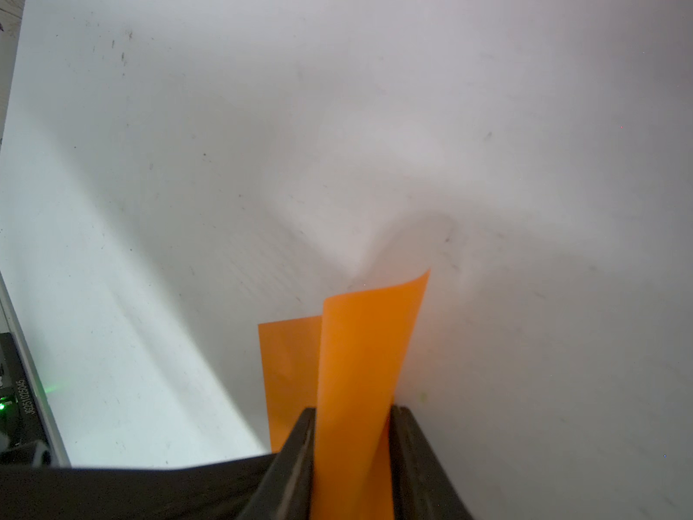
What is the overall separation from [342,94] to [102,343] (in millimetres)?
225

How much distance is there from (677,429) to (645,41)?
0.078m

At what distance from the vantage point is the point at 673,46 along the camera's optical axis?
0.198ft

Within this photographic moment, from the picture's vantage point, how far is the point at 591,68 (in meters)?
0.067

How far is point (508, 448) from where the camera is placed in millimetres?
77

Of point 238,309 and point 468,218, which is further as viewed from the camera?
point 238,309

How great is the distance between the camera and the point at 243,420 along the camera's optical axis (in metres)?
0.130

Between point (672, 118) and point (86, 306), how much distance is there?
312 mm

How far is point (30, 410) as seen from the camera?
0.279 m

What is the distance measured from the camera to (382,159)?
0.308 ft

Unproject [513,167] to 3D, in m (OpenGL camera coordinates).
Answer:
(0.044, 0.022, -0.075)

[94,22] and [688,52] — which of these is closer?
[688,52]

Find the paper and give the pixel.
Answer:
(360, 351)

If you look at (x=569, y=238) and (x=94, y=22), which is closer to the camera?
(x=569, y=238)

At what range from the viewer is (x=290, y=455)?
75mm

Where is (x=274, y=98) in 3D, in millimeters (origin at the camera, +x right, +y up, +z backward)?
(-29, 62, -119)

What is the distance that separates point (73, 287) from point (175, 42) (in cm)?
19.3

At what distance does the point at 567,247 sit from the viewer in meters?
0.070
